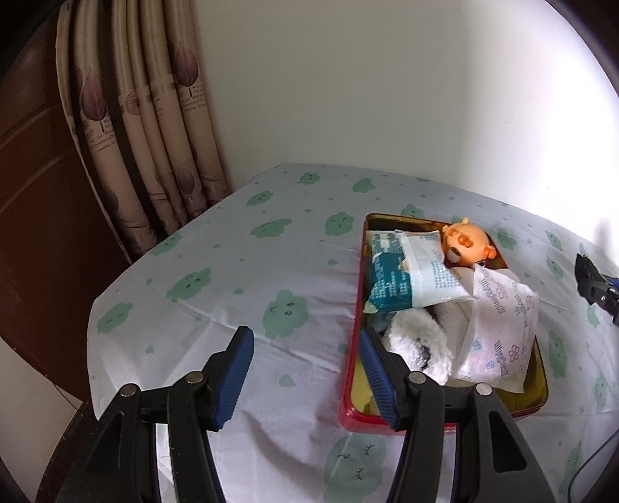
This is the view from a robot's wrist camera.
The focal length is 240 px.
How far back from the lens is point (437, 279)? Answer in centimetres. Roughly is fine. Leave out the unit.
17

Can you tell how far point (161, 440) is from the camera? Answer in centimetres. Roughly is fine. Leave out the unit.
13

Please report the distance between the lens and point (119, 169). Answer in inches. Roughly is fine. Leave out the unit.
17

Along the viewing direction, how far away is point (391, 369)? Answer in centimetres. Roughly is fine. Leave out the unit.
8

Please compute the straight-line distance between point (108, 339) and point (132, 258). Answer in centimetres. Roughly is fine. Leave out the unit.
46

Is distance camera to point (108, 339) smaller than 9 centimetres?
no

